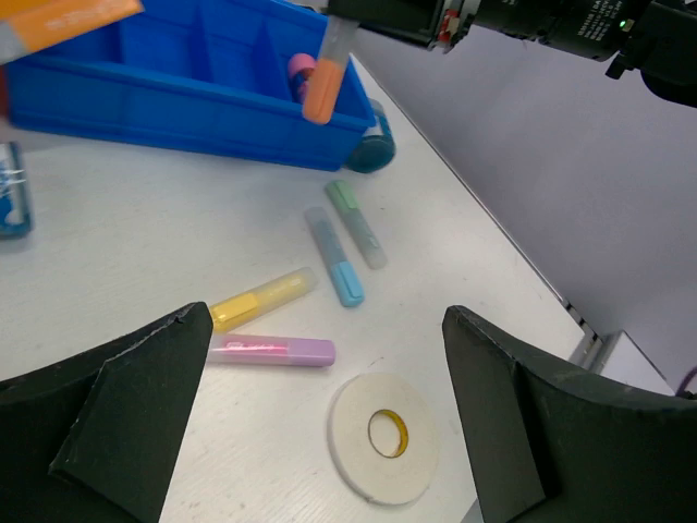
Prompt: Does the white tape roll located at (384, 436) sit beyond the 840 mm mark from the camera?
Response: no

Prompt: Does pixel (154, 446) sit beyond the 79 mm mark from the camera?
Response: yes

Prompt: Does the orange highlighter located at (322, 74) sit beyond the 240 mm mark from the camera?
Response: yes

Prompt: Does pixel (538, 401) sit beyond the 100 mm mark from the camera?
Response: no

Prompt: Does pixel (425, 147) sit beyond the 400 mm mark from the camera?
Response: yes

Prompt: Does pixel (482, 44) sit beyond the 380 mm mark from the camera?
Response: yes

